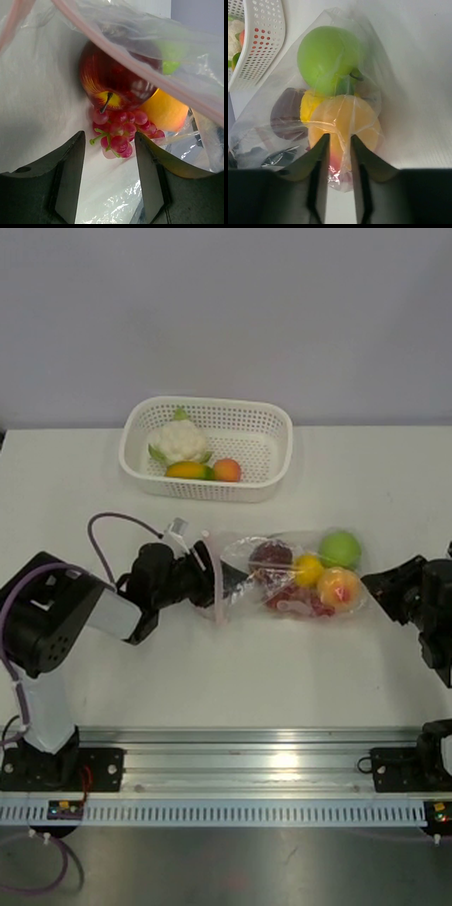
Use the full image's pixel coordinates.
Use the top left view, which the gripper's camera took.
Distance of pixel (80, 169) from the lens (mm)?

approx. 129 mm

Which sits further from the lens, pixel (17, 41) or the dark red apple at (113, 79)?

the dark red apple at (113, 79)

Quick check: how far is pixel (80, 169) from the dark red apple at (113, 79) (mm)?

approx. 76 mm

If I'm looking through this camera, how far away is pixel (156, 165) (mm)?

approx. 83 mm

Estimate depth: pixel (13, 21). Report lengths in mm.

approx. 120 mm

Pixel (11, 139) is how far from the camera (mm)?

approx. 124 mm

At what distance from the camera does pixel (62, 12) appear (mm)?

approx. 153 mm

